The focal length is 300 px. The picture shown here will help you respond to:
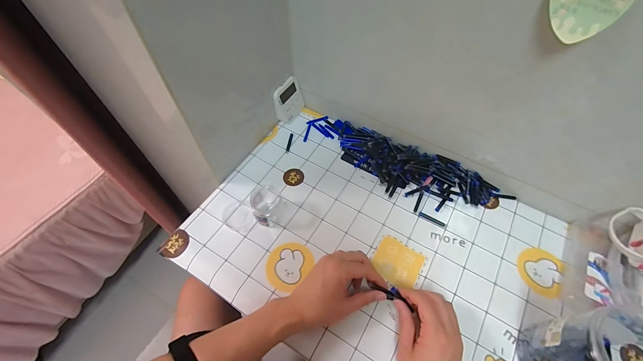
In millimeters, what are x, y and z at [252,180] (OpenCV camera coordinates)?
(-133, 0, 569)

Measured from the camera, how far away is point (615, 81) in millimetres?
356

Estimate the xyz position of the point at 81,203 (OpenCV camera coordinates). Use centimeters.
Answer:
(-67.4, 6.4, 83.0)

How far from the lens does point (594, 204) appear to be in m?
0.492

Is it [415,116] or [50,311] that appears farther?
[50,311]

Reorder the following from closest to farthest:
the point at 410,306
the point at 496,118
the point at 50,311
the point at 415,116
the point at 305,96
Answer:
the point at 410,306, the point at 496,118, the point at 415,116, the point at 305,96, the point at 50,311

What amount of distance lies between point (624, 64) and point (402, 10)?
28.2cm

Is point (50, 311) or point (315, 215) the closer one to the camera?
point (315, 215)

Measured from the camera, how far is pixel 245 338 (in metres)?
0.357

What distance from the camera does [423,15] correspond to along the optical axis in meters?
0.441

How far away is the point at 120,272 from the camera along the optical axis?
117.1 centimetres

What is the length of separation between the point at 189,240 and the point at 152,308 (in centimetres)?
92.8

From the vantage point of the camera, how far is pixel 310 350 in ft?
1.382

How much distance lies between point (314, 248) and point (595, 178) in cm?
45.7

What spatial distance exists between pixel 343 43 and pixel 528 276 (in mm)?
512

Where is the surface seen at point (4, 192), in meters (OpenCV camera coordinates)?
(-0.873, 0.032, 0.815)

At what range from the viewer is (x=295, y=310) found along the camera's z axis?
1.252 feet

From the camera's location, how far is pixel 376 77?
22.15 inches

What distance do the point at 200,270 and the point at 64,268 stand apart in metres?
0.682

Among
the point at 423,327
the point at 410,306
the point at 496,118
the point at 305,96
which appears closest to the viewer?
the point at 423,327

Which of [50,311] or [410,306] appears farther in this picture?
[50,311]

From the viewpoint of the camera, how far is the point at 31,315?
2.697 ft

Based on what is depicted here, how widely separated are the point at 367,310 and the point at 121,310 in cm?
113.1
